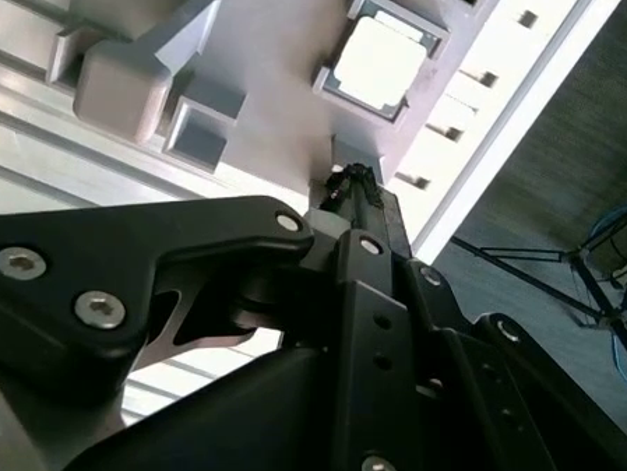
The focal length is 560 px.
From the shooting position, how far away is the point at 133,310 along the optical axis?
0.077 meters

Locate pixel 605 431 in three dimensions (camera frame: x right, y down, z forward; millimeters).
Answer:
(54, 36, 100)

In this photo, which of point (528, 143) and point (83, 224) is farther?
point (528, 143)

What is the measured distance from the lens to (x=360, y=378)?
80mm

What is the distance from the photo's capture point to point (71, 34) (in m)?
0.297

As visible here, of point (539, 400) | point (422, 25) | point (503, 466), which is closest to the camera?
point (503, 466)

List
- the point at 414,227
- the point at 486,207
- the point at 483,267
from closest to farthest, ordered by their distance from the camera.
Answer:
the point at 414,227
the point at 486,207
the point at 483,267

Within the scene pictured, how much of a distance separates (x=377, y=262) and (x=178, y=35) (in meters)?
0.174

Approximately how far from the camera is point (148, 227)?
0.095 meters

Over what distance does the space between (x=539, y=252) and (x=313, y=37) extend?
1.086 m

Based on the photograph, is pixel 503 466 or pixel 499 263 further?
pixel 499 263

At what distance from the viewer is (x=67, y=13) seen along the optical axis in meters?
0.325

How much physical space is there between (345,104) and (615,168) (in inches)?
46.37

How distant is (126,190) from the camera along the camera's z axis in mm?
387

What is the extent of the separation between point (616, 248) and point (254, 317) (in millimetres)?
1318

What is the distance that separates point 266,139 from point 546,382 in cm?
27.7

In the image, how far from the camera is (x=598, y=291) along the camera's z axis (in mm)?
1132

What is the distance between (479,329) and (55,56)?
270 millimetres

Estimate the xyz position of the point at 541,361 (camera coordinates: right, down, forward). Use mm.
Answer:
(47, 26, 113)

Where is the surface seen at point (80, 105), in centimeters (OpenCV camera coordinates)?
(-8.5, -4.7, 20.3)

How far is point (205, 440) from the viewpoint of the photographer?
2.65 inches

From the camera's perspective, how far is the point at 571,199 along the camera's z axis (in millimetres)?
1327

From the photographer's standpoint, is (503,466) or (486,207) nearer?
(503,466)
